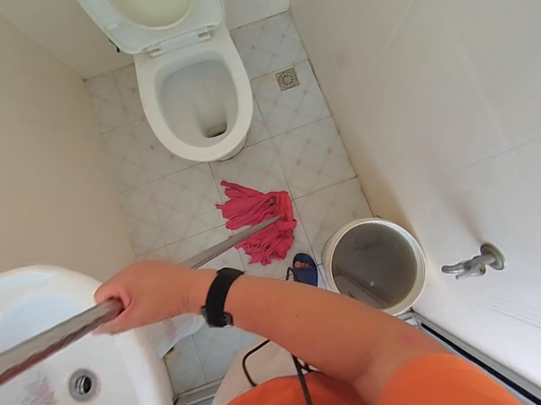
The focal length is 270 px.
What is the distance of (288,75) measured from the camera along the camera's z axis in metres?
1.272

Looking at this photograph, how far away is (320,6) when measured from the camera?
4.021 ft

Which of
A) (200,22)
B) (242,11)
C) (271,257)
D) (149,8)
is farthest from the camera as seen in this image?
(242,11)

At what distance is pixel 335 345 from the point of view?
248mm

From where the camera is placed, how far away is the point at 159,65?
2.900 ft

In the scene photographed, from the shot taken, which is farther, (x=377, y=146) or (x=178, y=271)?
(x=377, y=146)

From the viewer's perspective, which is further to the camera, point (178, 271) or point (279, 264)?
point (279, 264)

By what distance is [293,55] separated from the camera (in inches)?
51.25

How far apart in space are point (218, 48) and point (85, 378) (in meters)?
0.942

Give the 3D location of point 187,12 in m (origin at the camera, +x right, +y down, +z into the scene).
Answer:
(-0.246, -0.566, 0.808)

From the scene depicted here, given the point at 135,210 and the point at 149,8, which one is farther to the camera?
the point at 135,210

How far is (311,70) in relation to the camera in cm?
127.1

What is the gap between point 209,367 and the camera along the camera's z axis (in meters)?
1.153

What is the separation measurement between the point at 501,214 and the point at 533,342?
11.07 inches

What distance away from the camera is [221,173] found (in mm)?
1220

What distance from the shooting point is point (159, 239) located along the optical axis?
1.220m

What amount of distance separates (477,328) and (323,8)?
4.403ft

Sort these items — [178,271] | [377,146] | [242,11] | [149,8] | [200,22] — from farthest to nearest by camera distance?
1. [242,11]
2. [377,146]
3. [200,22]
4. [149,8]
5. [178,271]

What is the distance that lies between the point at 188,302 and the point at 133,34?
32.95 inches

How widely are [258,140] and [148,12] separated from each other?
61.4cm

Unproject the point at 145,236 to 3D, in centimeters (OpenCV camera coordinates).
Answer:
(-56.1, 15.4, 121.9)

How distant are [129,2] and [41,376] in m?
0.896

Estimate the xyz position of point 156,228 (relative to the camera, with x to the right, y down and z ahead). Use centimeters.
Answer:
(-51.2, 11.8, 122.7)
